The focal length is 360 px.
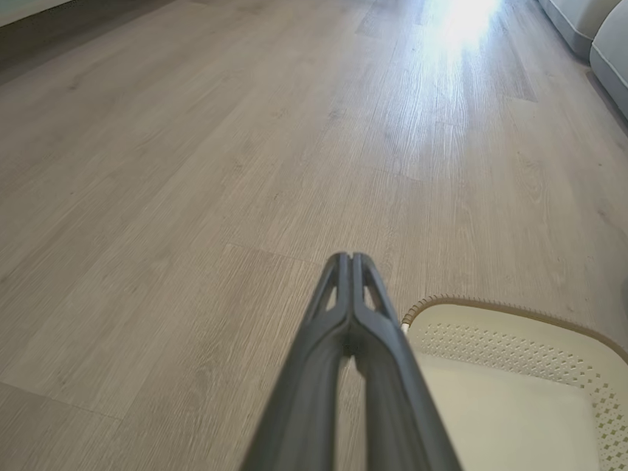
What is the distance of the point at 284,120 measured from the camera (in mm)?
989

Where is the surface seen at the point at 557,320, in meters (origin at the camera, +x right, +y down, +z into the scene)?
(0.303, 0.108, 0.418)

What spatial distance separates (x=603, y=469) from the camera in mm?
384

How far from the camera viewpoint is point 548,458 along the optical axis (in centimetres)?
40.9

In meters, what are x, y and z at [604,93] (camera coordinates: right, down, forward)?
(1.165, -0.574, 1.278)

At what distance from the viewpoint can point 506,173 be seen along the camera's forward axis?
2.886 feet

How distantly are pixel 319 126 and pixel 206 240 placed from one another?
0.47 m

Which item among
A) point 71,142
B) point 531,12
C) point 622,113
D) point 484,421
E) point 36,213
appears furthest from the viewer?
point 531,12

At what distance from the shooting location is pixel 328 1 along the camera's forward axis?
179.0cm

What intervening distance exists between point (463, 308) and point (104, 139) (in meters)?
0.88

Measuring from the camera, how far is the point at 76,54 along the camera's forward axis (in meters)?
1.22

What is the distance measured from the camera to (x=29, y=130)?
920mm

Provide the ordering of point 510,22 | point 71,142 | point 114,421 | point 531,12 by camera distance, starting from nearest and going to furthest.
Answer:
point 114,421 → point 71,142 → point 510,22 → point 531,12

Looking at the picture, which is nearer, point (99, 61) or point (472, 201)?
point (472, 201)

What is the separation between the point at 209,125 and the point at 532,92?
44.98 inches

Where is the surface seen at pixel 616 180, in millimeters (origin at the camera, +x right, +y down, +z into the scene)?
(833, -151, 884)

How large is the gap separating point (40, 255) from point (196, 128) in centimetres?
44.6

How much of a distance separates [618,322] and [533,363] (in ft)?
0.95

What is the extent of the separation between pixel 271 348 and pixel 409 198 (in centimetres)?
44.7

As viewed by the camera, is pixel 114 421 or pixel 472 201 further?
pixel 472 201

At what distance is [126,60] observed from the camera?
1.19m

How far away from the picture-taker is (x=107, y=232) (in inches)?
27.74

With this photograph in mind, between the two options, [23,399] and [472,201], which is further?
[472,201]
